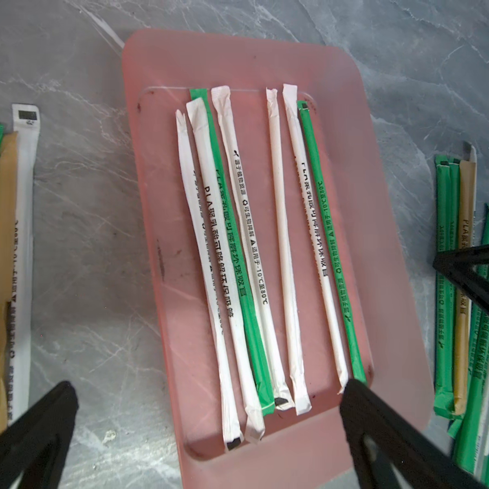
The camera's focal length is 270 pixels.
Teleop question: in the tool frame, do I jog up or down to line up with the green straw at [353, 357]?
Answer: down
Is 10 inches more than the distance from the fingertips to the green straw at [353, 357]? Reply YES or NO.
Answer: YES
